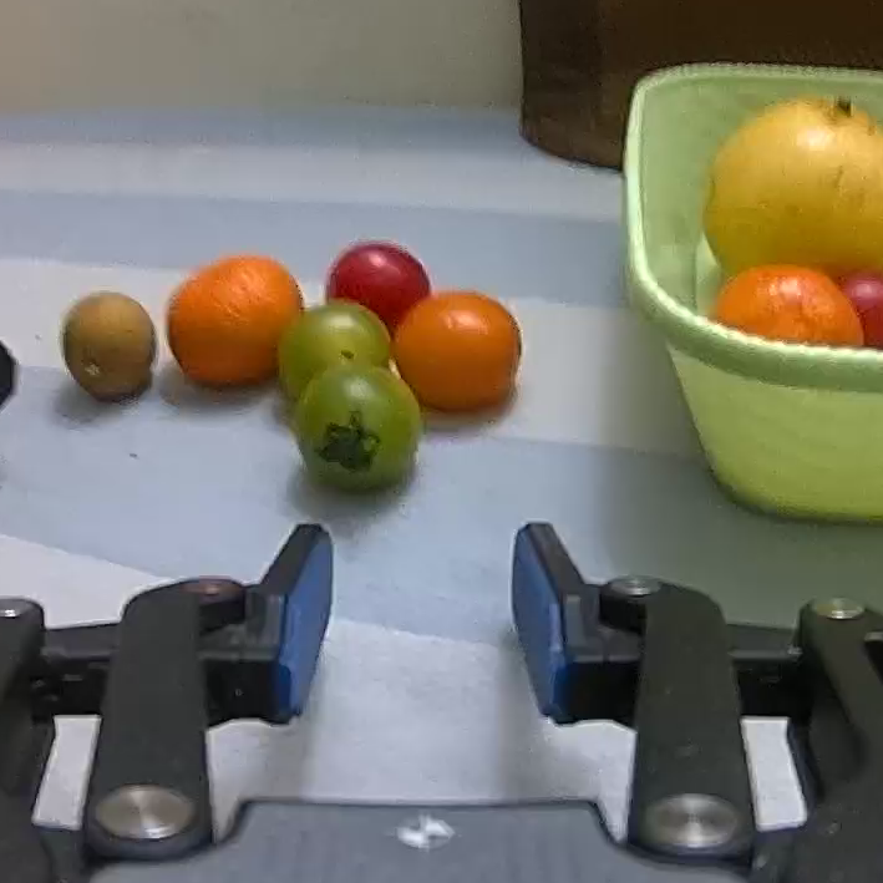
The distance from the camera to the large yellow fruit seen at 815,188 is 210 millimeters.
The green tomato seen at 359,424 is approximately 26 millimeters in width.
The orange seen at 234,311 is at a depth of 222 millimeters.
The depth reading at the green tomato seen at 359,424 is 184 millimeters.
